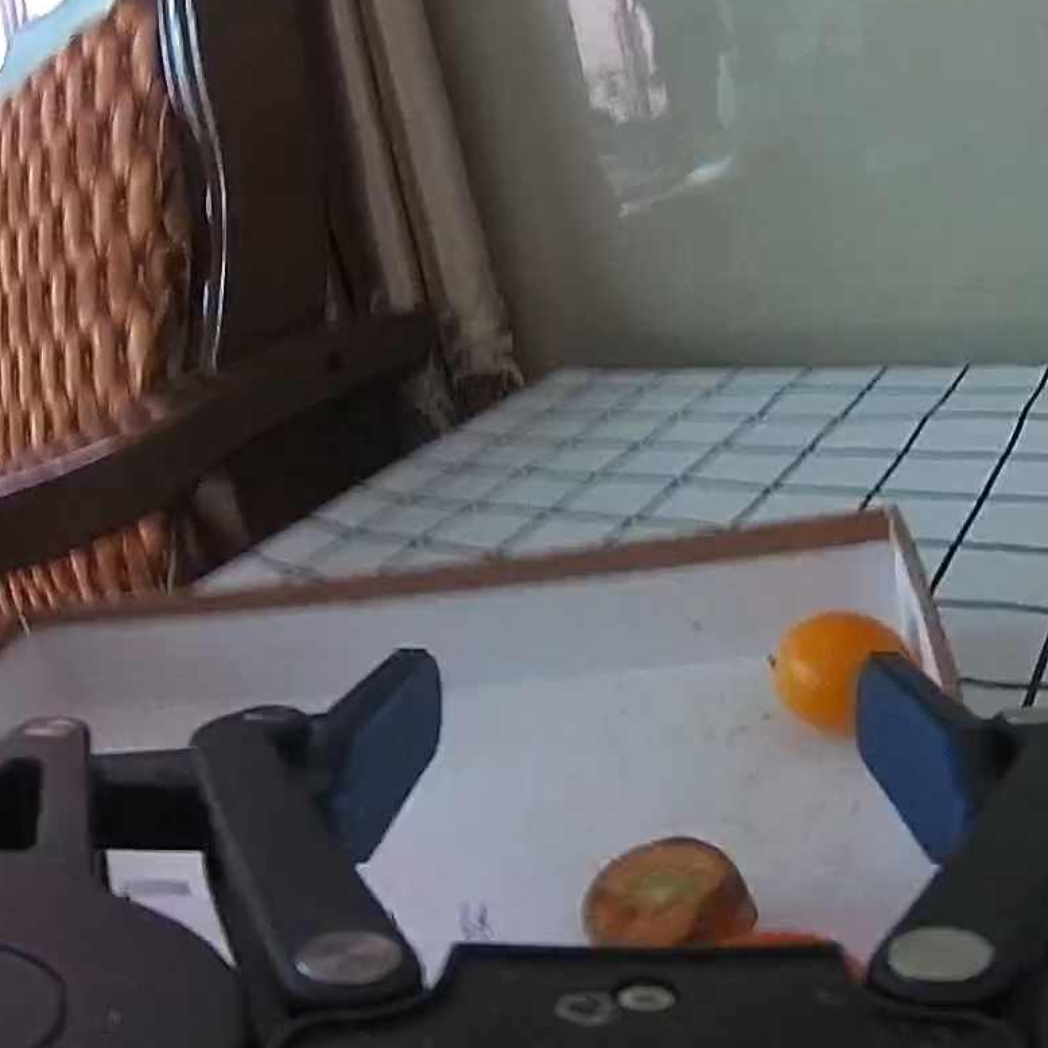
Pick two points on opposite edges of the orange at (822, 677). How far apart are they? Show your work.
Real size ~ 3.2 cm
Endpoints: (793, 712), (871, 619)
Size in the image = sqrt((871 - 793)**2 + (712 - 619)**2) = 121 px
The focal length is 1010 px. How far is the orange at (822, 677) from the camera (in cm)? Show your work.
Distance = focal length * real size / size in the image = 1010 * 3.2 / 121 = 26.7 cm
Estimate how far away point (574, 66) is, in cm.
63.0
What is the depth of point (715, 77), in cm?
58.1
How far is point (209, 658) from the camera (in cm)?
32.8
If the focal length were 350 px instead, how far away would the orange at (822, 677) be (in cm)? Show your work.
Distance = focal length * real size / size in the image = 350 * 3.2 / 121 = 9.3 cm
